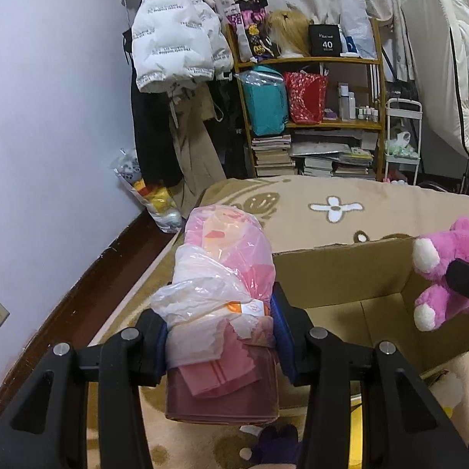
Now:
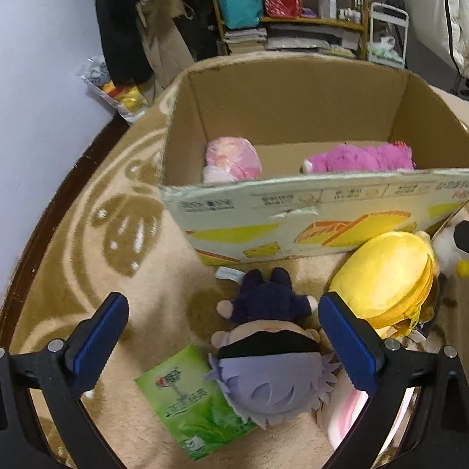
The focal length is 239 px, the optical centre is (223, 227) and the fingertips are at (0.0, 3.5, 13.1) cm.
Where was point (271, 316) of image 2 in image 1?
[278, 460]
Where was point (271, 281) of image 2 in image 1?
[282, 436]
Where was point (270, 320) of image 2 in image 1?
[277, 463]
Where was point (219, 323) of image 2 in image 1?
[239, 461]
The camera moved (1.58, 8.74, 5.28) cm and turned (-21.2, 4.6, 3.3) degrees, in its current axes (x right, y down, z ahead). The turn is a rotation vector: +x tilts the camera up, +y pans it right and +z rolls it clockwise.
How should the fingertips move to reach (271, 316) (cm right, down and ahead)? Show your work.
In image 1: (278, 460)
Lens distortion: too large to triangulate
Depth: about 14.9 cm
Right of the camera: about 3.2 cm
Down from the camera: about 5.9 cm
Offset = (right, down, depth) - fingertips = (3.2, 5.9, 14.9) - (0.0, 3.5, 13.1) = (3.2, 2.4, 1.8) cm
Between the fingers? no
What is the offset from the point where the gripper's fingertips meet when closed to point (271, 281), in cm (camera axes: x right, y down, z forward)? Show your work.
In image 1: (282, 436)
Lens distortion: too large to triangulate
Depth: about 17.6 cm
Right of the camera = (x - centre x) * depth / focal length = (271 - 223) * 17.6 / 239 = 3.5 cm
Down from the camera = (y - centre y) * depth / focal length = (281 - 227) * 17.6 / 239 = 4.0 cm
Offset = (right, down, depth) - fingertips = (3.5, 4.0, 17.6) - (0.0, 3.5, 13.1) = (3.5, 0.5, 4.5) cm
Between the fingers? no
